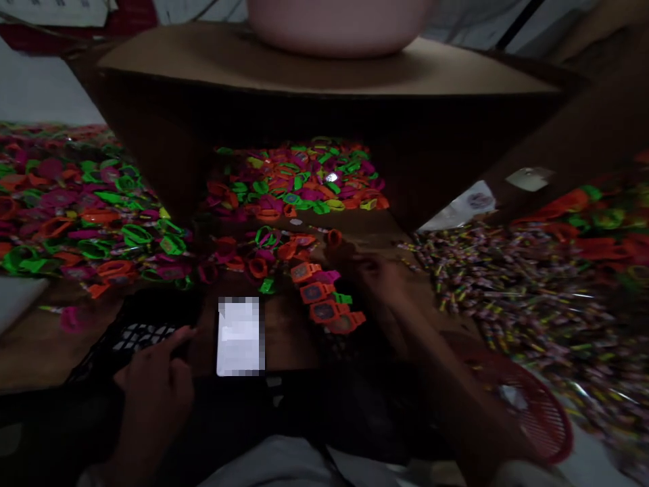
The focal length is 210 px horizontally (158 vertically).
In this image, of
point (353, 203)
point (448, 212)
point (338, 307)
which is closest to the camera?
point (338, 307)

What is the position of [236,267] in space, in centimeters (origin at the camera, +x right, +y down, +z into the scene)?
(-15.8, 5.7, 36.0)

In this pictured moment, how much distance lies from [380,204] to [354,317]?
0.404 metres

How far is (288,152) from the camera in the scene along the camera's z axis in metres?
0.537

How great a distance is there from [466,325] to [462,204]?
303 mm

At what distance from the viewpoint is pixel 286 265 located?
0.397m

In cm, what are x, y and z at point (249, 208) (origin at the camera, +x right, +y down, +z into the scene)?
(-17.3, -10.9, 46.9)

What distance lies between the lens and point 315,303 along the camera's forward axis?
295mm

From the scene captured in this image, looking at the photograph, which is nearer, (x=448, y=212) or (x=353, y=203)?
(x=448, y=212)

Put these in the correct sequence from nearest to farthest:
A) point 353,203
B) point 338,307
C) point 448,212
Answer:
point 338,307
point 448,212
point 353,203

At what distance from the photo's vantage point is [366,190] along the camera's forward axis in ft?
1.935

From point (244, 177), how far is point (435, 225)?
0.457 m

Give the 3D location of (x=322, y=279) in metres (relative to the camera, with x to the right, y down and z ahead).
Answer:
(-0.005, 0.070, 0.313)

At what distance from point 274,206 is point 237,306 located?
0.306 meters

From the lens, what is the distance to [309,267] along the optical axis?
12.65 inches

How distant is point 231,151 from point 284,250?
35.2 cm

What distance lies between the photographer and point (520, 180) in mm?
478

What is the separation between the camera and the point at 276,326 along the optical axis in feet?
1.101

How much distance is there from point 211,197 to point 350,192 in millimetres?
346

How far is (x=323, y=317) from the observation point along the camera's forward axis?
0.283 metres

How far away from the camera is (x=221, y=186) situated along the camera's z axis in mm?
461

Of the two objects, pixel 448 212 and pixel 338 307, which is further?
pixel 448 212
